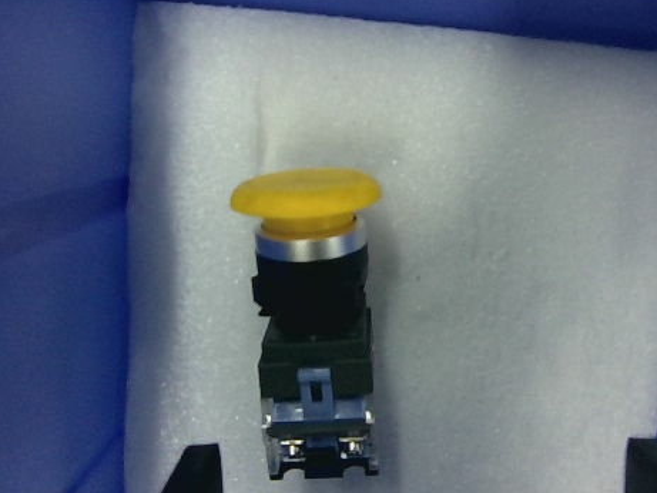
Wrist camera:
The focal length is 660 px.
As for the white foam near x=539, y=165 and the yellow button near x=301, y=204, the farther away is the white foam.
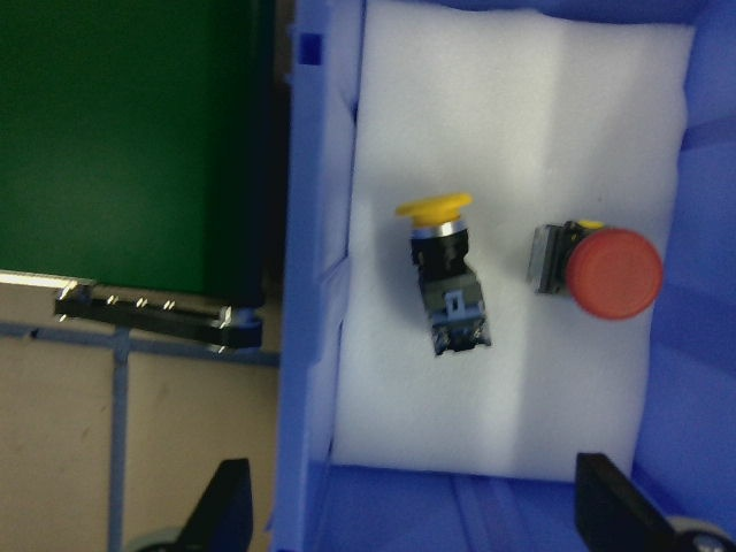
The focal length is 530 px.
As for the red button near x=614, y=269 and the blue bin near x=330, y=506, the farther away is the blue bin.
